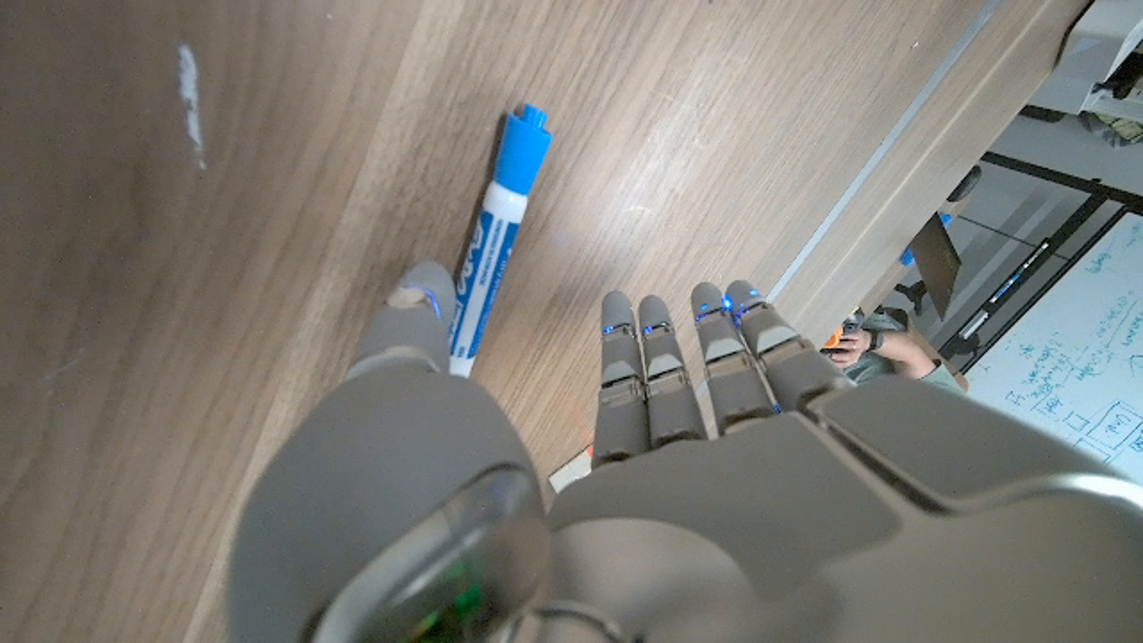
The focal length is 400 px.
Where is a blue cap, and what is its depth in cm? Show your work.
Location: (525, 141)
Endpoints: (500, 142), (543, 154)
Apparent span = sqrt((543 - 500)^2 + (154 - 142)^2) = 45 px
Real span: about 1.5 cm
Distance = focal length * real span / apparent span = 400 * 1.5 / 45 = 13.3 cm
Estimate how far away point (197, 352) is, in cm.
13.2
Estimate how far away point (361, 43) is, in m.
0.112
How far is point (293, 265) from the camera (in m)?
0.133
